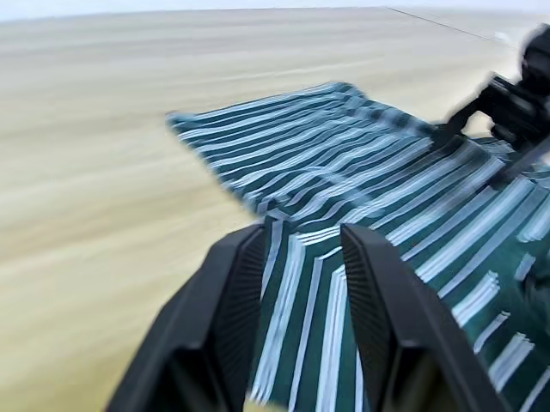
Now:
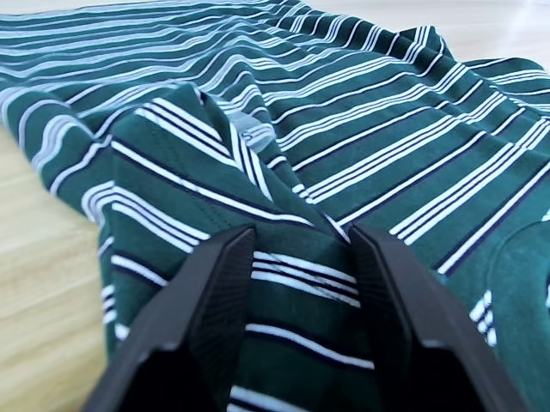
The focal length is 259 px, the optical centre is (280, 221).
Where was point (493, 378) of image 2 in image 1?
on the gripper
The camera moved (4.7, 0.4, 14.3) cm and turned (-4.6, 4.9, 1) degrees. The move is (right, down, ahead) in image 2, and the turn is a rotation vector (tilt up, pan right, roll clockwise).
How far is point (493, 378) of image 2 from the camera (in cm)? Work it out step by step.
Match in image 1: it moves with the camera, so can't triangulate
Estimated depth ≈ 4.7 cm
